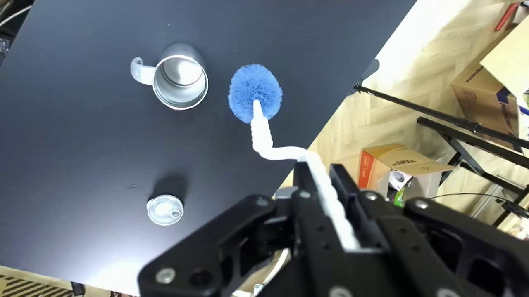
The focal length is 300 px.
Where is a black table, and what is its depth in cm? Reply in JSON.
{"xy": [91, 135], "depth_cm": 67.8}
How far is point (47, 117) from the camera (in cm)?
63.5
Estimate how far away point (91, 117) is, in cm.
66.3
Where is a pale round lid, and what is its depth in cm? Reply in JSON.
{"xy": [162, 210], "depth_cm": 79.1}
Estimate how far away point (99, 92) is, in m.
0.650
